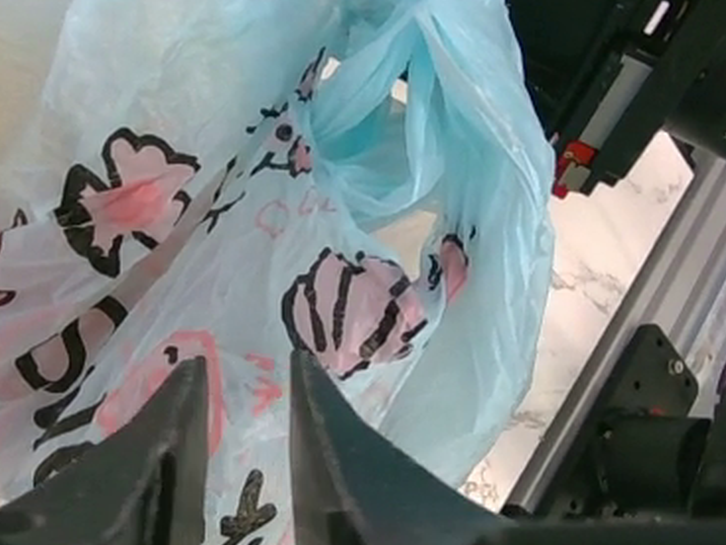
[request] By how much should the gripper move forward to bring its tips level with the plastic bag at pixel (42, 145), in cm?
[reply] 6.8 centimetres
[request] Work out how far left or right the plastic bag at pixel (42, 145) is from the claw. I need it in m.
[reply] 0.051 metres left
